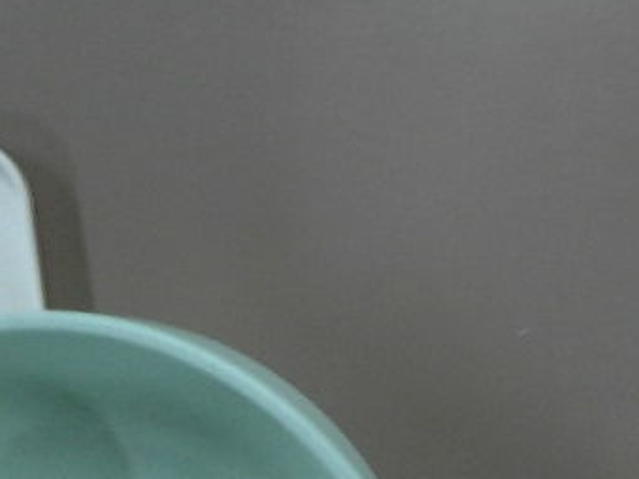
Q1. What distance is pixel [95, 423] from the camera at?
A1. 221 millimeters.

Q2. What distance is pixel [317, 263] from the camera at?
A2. 377 millimeters.

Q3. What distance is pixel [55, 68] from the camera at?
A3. 385 millimeters.

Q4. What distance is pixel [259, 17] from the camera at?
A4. 374 millimeters.

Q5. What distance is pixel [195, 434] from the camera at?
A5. 222 millimeters.

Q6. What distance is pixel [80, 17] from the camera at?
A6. 383 millimeters.

